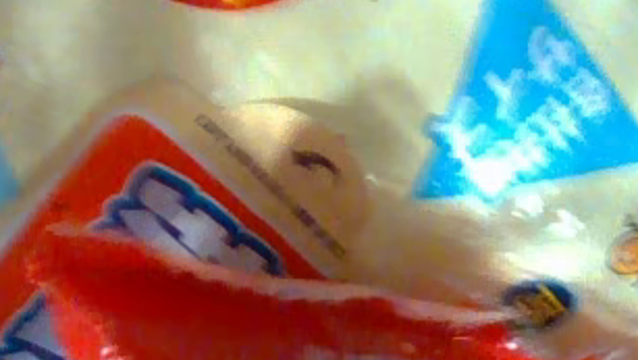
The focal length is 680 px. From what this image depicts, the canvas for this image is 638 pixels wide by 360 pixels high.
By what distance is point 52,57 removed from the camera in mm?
72

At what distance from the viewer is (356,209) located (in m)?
0.080

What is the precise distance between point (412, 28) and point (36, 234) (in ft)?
0.155

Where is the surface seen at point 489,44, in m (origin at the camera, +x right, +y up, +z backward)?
(0.019, 0.015, -0.078)

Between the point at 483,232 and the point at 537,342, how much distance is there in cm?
1.8

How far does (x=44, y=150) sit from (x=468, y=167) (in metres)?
0.048

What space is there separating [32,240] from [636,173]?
0.071 m

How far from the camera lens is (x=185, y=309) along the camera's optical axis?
74 millimetres

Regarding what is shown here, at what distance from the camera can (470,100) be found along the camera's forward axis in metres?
0.078

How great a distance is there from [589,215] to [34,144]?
0.214 feet

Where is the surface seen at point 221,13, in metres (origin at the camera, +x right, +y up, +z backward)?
(-0.011, 0.018, -0.075)

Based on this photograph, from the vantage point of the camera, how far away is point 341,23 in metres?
0.077

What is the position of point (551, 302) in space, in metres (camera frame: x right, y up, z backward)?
(0.029, -0.016, -0.086)

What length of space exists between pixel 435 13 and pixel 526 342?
0.139ft

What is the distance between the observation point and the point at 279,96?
77mm

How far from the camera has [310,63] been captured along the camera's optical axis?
7.7 cm

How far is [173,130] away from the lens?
7.3 cm

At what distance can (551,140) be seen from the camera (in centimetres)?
8.0
